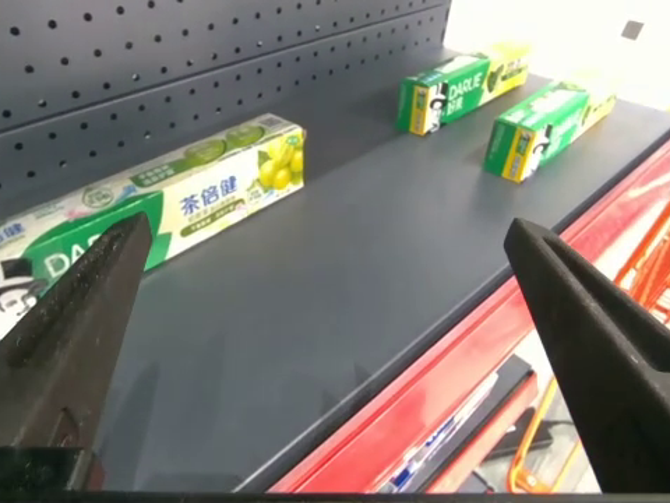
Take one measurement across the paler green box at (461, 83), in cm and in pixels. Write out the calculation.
True size ≈ 5.6 cm
Edge pixels: (450, 58), (473, 110)
Size in pixels = √((473 − 450)² + (110 − 58)²) = 57 px
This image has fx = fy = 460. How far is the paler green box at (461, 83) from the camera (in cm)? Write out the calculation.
Depth = focal length × true size ÷ size in pixels = 460 × 5.6 ÷ 57 = 45.2 cm
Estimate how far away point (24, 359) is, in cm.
8.0
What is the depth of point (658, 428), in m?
0.073
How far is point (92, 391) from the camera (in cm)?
9.1
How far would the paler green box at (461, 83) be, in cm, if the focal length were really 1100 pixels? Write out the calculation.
Depth = focal length × true size ÷ size in pixels = 1100 × 5.6 ÷ 57 = 108.1 cm
